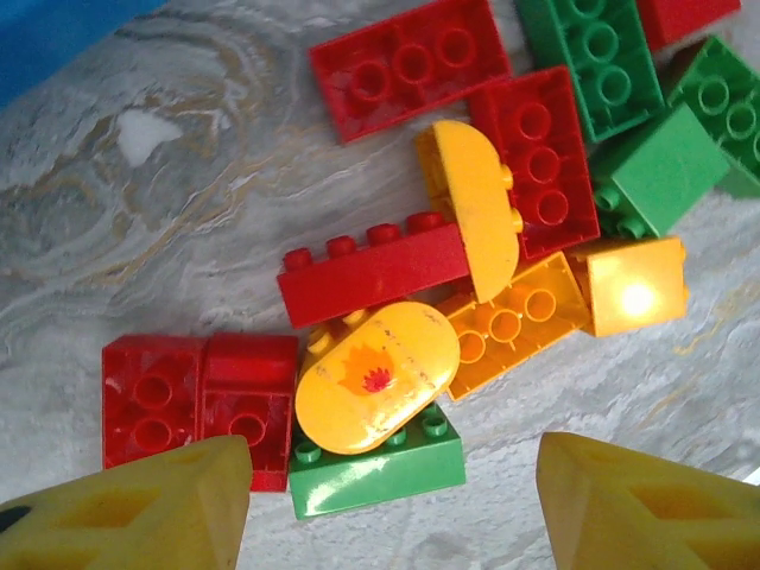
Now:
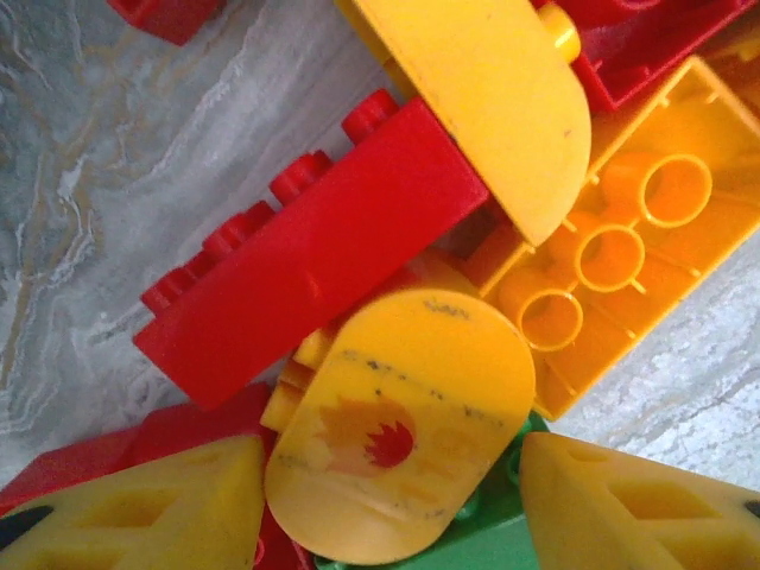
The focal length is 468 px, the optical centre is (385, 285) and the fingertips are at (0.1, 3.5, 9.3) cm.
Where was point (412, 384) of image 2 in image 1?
[401, 349]
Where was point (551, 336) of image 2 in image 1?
[466, 356]
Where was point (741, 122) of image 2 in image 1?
[573, 287]
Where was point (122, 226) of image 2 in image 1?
[255, 217]
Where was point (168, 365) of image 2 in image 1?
[288, 297]
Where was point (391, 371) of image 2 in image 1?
[394, 339]
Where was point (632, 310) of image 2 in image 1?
[506, 356]
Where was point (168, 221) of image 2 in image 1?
[282, 225]
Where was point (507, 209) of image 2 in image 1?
[474, 283]
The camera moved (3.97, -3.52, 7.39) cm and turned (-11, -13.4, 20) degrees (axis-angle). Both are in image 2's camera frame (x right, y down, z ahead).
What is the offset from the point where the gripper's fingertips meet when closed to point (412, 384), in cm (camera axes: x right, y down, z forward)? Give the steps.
In image 1: (401, 349)
Lens distortion: small
Without the rotation = (401, 349) rotated by (11, 13.4, -20) degrees = (517, 232)
Parallax in y = 232 - 384 = -152 px
Pixels from centre = 232 - 285 = -53 px
Depth = (focal length · move down - pixels from centre · move ahead) / parallax = (468 · (-3.52) - (-53) · 7.39) / (-152) = (-1647.36 - (-391.67)) / (-152) = -1255.69 / (-152) = 8.3 cm
Right of the camera = (x - centre x) · depth / focal length = (412 - 385) · 8.3 / 468 = 0.5 cm
Down from the camera = (y - centre y) · depth / focal length = (384 - 285) · 8.3 / 468 = 1.8 cm
From the fingertips = (right, down, depth) - fingertips = (0.5, 1.8, 8.3) - (0.1, 3.5, 9.3) = (0.4, -1.7, -1.0) cm
Would closing now pinch that exact spot? no
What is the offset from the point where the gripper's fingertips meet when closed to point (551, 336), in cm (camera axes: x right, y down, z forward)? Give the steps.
In image 1: (466, 356)
Lens distortion: small
Without the rotation = (466, 356) rotated by (11, 13.4, -20) degrees = (588, 215)
Parallax in y = 215 - 336 = -121 px
Pixels from centre = 215 - 285 = -70 px
Depth = (focal length · move down - pixels from centre · move ahead) / parallax = (468 · (-3.52) - (-70) · 7.39) / (-121) = (-1647.36 - (-517.3)) / (-121) = -1130.06 / (-121) = 9.3 cm
Right of the camera = (x - centre x) · depth / focal length = (551 - 385) · 9.3 / 468 = 3.3 cm
Down from the camera = (y - centre y) · depth / focal length = (336 - 285) · 9.3 / 468 = 1.0 cm
From the fingertips = (right, down, depth) - fingertips = (3.3, 1.0, 9.3) - (0.1, 3.5, 9.3) = (3.2, -2.5, 0.0) cm
Would closing now pinch that exact spot? no
